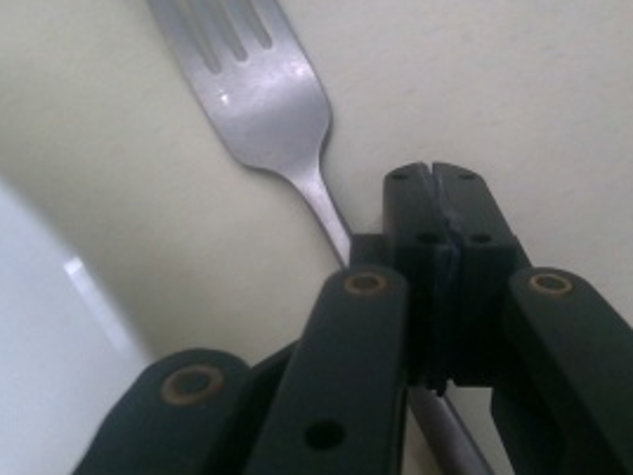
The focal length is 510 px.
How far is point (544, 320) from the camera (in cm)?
7.2
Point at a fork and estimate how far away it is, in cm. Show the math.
Position in the image: (218, 15)
Opposite edges: (218, 132), (318, 79)
Apparent span = sqrt((318 - 218)^2 + (132 - 79)^2) = 113 px
True span ≈ 2.3 cm
Depth = focal length * true span / apparent span = 510 * 2.3 / 113 = 10.4 cm
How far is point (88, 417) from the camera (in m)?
0.078
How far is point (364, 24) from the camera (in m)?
0.107
